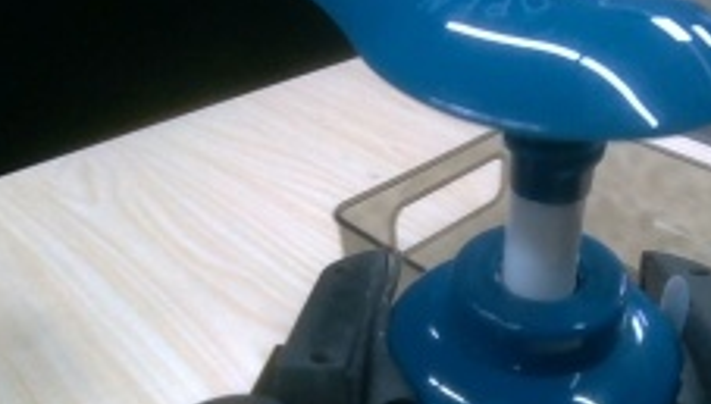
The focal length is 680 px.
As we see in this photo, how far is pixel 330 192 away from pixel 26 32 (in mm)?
684

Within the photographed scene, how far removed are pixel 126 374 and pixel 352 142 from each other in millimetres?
245

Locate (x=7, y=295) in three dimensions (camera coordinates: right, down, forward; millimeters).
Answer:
(-189, 53, 402)

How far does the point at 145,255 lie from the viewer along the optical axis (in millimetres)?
422

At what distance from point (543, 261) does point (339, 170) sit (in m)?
0.426

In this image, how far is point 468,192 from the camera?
447 millimetres

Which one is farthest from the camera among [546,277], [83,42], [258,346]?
[83,42]

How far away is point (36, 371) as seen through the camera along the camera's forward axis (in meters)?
0.349

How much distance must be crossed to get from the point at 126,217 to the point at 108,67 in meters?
0.681

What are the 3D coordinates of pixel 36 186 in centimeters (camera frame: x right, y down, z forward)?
(-21.5, -0.9, 50.2)

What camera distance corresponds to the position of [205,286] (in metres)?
0.392

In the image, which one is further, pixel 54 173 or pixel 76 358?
pixel 54 173

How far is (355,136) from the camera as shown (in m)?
0.529

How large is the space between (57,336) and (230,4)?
0.922 meters

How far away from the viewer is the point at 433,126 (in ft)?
1.748

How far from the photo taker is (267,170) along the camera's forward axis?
19.54 inches

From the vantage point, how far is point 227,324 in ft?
1.191

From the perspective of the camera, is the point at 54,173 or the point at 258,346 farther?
the point at 54,173

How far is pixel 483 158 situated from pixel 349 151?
170mm

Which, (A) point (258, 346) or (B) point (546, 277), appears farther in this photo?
(A) point (258, 346)

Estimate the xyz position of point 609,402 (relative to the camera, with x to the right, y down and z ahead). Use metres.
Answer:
(0.025, 0.019, 0.062)

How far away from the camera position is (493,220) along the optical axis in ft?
1.240

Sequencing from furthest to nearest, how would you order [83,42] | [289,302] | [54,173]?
[83,42] > [54,173] > [289,302]
